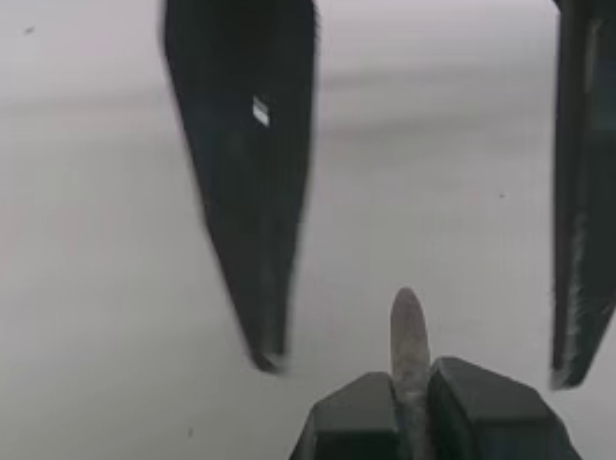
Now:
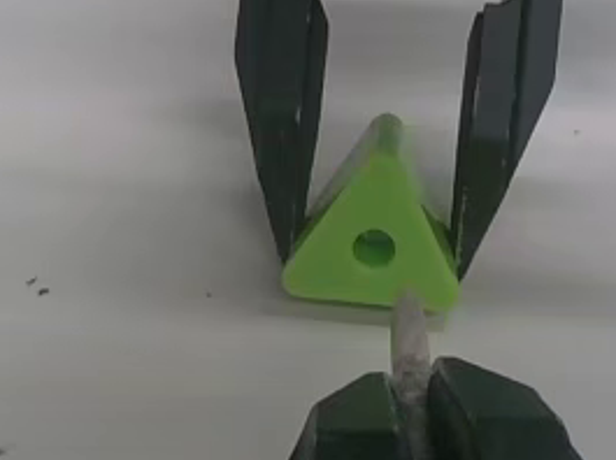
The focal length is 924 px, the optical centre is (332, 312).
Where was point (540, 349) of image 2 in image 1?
hidden
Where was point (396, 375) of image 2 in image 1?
on the gripper
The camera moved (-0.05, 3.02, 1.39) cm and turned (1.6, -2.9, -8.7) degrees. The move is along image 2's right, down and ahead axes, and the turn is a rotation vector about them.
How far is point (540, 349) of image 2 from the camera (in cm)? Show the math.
Same point in image 1: hidden, so can't triangulate
Depth: about 17.0 cm
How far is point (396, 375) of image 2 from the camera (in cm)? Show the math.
Same point in image 1: it moves with the camera, so can't triangulate
Depth: about 10.2 cm
